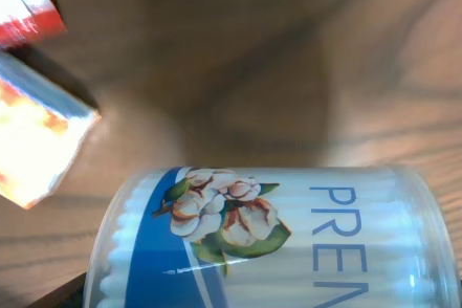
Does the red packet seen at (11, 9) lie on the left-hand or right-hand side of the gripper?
Pretty sure it's left.
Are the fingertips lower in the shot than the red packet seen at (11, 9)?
Yes.
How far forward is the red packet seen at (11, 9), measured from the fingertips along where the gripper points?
Looks like 3.6 inches.
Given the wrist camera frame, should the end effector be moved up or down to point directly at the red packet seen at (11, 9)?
Up, in its own frame.
